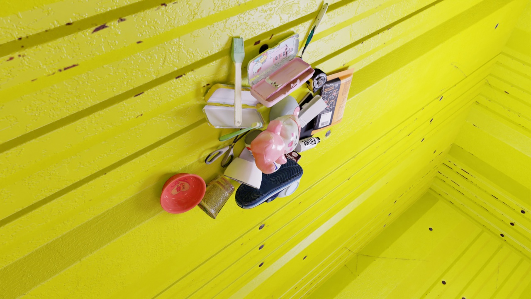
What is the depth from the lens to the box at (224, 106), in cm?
98.3
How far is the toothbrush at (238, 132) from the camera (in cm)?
99.3
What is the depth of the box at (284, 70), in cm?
98.2
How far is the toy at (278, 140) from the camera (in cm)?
107.6
